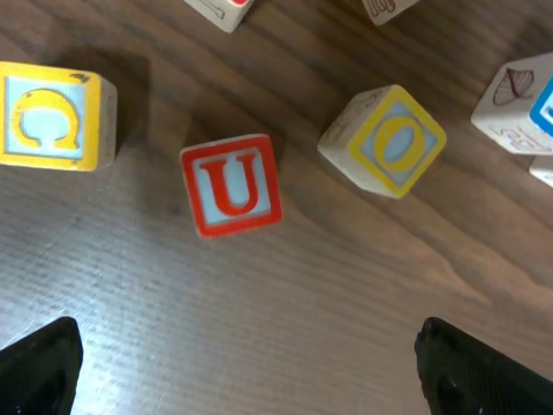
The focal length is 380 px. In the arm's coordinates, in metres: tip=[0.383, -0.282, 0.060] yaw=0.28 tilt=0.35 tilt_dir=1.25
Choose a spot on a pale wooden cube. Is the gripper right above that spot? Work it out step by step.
Pale wooden cube: at (544, 107)
Spot straight below the gripper: (212, 260)
Offset right in the image: about 0.119 m
Offset up in the image: about 0.064 m
Image right, in the arm's axes = (cos(yaw), sin(yaw)) = (cos(0.28), sin(0.28)) = (0.961, 0.276)
Image up, in the arm's axes = (-sin(yaw), cos(yaw)) = (-0.276, 0.961)
Move = offset right * image right + offset up * image up = 0.119 * (0.961, 0.276) + 0.064 * (-0.276, 0.961) = (0.097, 0.094) m
Target = tip + move = (0.383, -0.282) + (0.097, 0.094) = (0.480, -0.188) m
Distance to move = sqrt(0.097^2 + 0.094^2) = 0.135 m
Lined up (within 0.02 m)? 0.135 >= 0.02, so no
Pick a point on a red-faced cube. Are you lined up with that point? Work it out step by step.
Red-faced cube: at (228, 166)
Spot straight below the gripper: (212, 260)
Offset right in the image: about 0.001 m
Offset up in the image: about 0.041 m
Image right, in the arm's axes = (cos(yaw), sin(yaw)) = (cos(0.28), sin(0.28)) = (0.961, 0.276)
Image up, in the arm's axes = (-sin(yaw), cos(yaw)) = (-0.276, 0.961)
Move = offset right * image right + offset up * image up = 0.001 * (0.961, 0.276) + 0.041 * (-0.276, 0.961) = (-0.010, 0.040) m
Target = tip + move = (0.383, -0.282) + (-0.010, 0.040) = (0.373, -0.242) m
Distance to move = sqrt((-0.010)^2 + 0.040^2) = 0.041 m
Lined up (within 0.02 m)? 0.041 >= 0.02, so no
